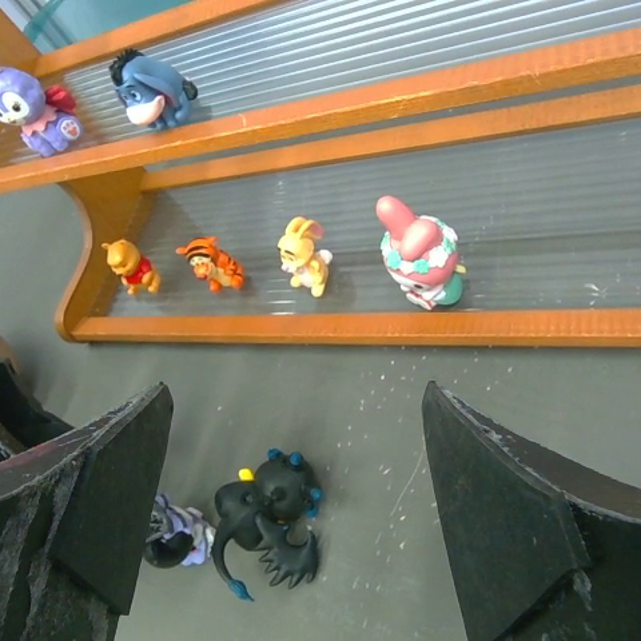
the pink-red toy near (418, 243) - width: 4cm
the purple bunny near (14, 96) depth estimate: 30cm
